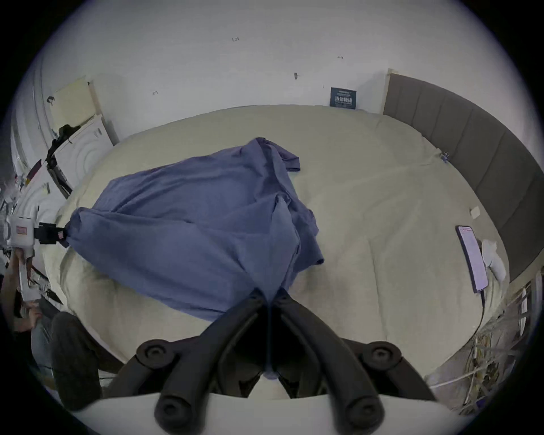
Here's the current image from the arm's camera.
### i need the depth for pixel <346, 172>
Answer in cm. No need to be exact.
It's 31 cm away.

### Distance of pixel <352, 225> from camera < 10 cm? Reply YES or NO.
NO.

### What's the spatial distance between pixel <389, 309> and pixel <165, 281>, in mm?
317 mm

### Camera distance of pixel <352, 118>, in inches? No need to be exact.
Approximately 23 in.

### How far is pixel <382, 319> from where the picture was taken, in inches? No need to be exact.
Its depth is about 6 in.

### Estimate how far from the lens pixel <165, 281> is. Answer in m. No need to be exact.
The camera is 0.19 m from pixel <165, 281>.

